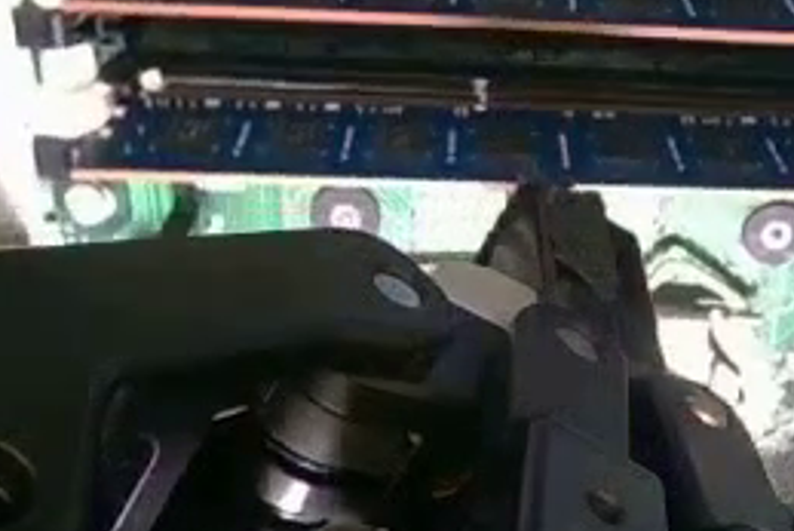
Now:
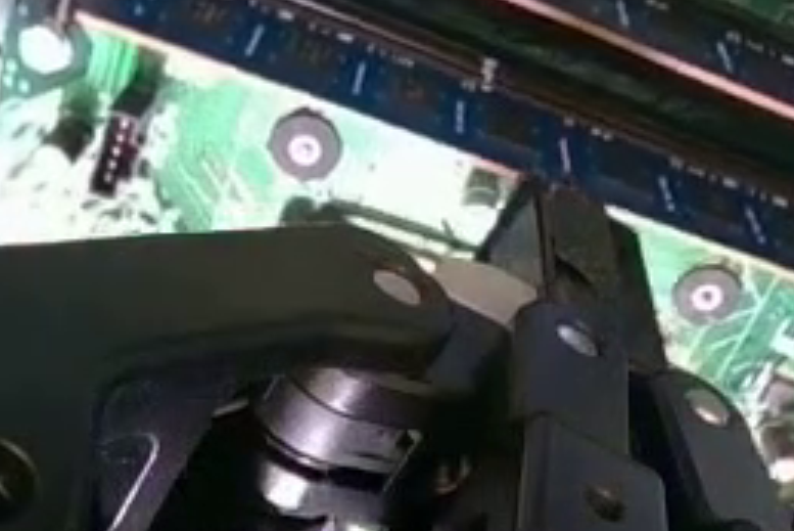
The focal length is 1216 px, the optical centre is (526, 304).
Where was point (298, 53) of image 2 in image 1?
[286, 138]
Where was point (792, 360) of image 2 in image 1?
out of view
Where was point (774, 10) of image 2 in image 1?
out of view
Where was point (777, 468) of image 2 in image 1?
out of view
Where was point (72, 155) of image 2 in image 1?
hidden
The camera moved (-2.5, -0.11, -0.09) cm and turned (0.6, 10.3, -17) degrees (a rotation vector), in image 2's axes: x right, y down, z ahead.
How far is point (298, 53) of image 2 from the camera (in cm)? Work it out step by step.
Match in image 1: (286, 138)
Lens distortion: small
Without the rotation = (286, 138) rotated by (-0.6, -10.3, 17) degrees = (114, 44)
Shift in x = 114 - 298 = -184 px
Pixels from centre = 114 - 526 = -412 px
Depth = (focal length · move right - pixels from centre · move ahead) / shift = (1216 · (-2.5) - (-412) · (-0.09)) / (-184) = (-3040 - 37.08) / (-184) = -3077.08 / (-184) = 16.7 cm
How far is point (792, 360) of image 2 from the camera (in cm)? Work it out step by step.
Match in image 1: out of view, so can't triangulate
Estimated depth ≈ 22.5 cm
